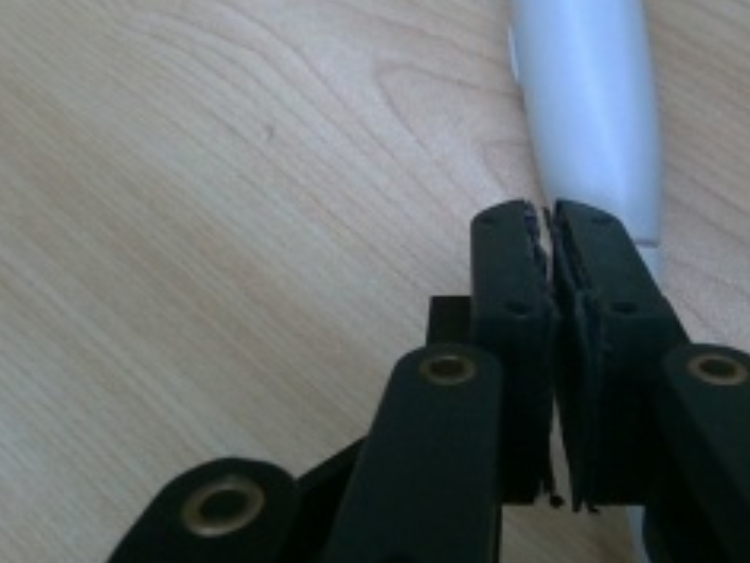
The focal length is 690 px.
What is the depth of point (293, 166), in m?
0.144
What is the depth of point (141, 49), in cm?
15.3
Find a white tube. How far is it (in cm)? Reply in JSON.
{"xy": [579, 27], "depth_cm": 12.8}
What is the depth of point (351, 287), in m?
0.137
